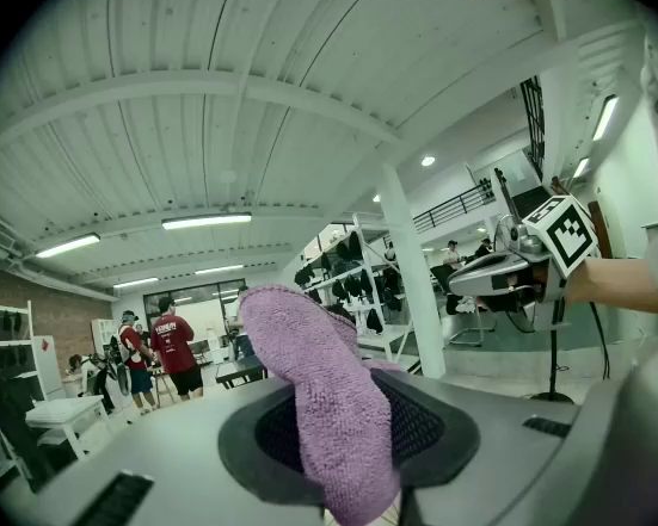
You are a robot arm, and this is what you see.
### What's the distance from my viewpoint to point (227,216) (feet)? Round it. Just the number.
7

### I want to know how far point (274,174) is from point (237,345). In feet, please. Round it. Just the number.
8

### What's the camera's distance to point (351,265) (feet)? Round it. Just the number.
8

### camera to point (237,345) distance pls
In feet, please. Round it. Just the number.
8

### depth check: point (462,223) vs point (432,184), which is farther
point (432,184)

